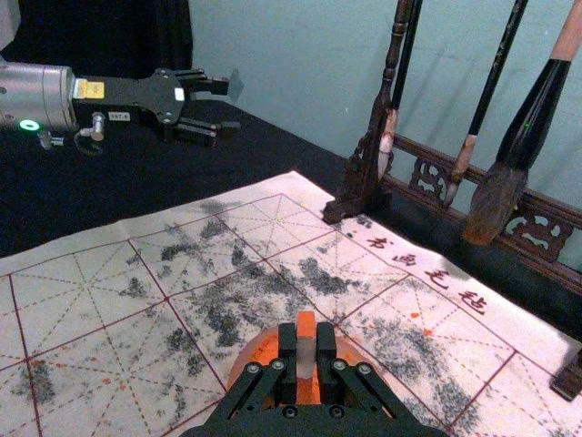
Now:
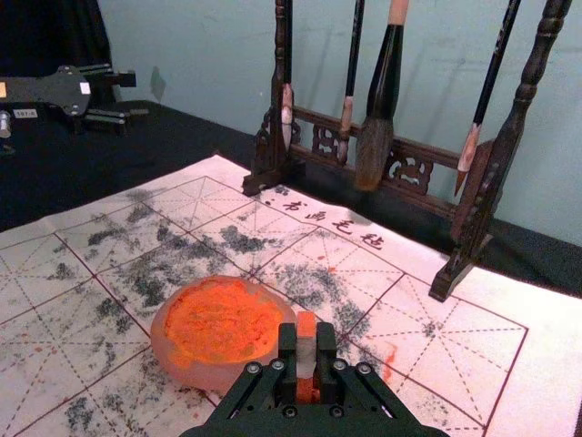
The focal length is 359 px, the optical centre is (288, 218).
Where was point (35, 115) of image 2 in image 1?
[127, 118]
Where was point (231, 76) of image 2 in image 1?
[316, 87]
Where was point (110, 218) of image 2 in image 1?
[183, 230]
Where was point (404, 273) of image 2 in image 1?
[514, 351]
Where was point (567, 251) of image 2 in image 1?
out of view
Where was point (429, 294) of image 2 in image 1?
[551, 387]
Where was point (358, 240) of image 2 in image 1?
[457, 299]
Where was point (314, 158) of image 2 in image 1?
[410, 194]
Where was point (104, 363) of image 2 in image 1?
[173, 412]
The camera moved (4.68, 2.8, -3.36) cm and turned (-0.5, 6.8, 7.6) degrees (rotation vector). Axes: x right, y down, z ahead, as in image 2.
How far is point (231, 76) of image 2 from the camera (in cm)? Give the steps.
Same point in image 1: (316, 87)
Lens distortion: small
Without the rotation = (316, 87) rotated by (0.5, -6.8, -7.6) degrees = (256, 84)
Parallax in x = 256 - 231 = 25 px
Pixels from centre = 256 - 288 = -32 px
Depth = (focal length × move right - pixels from centre × move ahead) / parallax = (359 × 4.68 - (-32) × (-3.36)) / 25 = (1680.12 - 107.52) / 25 = 1572.6 / 25 = 62.9 cm
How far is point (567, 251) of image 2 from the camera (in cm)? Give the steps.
Same point in image 1: out of view, so can't triangulate
Estimated depth ≈ 35.3 cm
